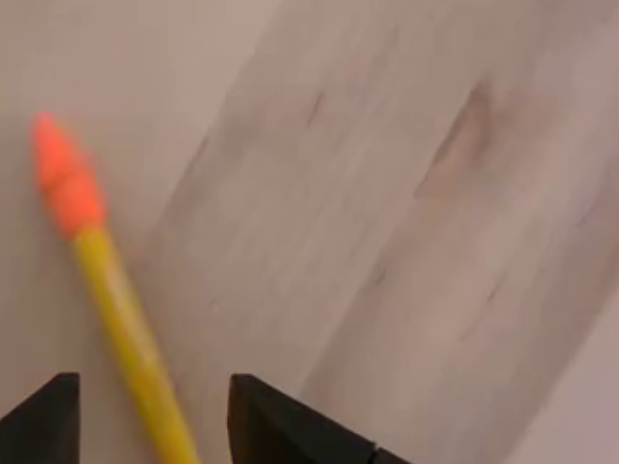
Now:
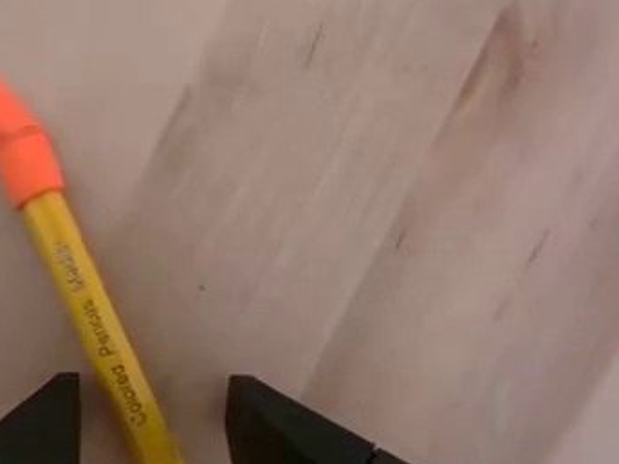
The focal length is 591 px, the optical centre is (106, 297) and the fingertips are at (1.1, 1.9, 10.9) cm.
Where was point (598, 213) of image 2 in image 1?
[545, 263]
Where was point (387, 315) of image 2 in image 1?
[370, 336]
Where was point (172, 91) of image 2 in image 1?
[193, 137]
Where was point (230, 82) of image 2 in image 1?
[244, 133]
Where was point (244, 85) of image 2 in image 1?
[257, 136]
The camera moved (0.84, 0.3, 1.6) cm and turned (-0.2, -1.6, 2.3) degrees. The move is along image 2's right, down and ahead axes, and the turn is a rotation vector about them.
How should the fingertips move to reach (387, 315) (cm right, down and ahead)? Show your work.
Match in image 1: (370, 336)
Lens distortion: small, but the shift is too small to rely on once the turn is undone
Estimated depth ≈ 10.4 cm
Right of the camera = (x - centre x) · depth / focal length = (387 - 106) · 10.4 / 591 = 4.9 cm
Down from the camera = (y - centre y) · depth / focal length = (315 - 297) · 10.4 / 591 = 0.3 cm
From the fingertips = (right, down, depth) - fingertips = (4.9, 0.3, 10.4) - (1.1, 1.9, 10.9) = (3.8, -1.6, -0.5) cm
Between the fingers? maybe
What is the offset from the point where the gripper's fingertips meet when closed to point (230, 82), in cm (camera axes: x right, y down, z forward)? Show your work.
Match in image 1: (244, 133)
Lens distortion: small
Without the rotation = (244, 133) rotated by (0.2, 1.6, -2.3) degrees = (255, 124)
Parallax in y = 124 - 82 = 42 px
Pixels from centre = 124 - 297 = -173 px
Depth = (focal length · move down - pixels from centre · move ahead) / parallax = (591 · 0.3 - (-173) · 1.6) / 42 = (177.3 - (-276.8)) / 42 = 454.1 / 42 = 10.8 cm
Right of the camera = (x - centre x) · depth / focal length = (230 - 106) · 10.8 / 591 = 2.3 cm
Down from the camera = (y - centre y) · depth / focal length = (82 - 297) · 10.8 / 591 = -3.9 cm
From the fingertips = (right, down, depth) - fingertips = (2.3, -3.9, 10.8) - (1.1, 1.9, 10.9) = (1.2, -5.8, -0.1) cm
Between the fingers? no
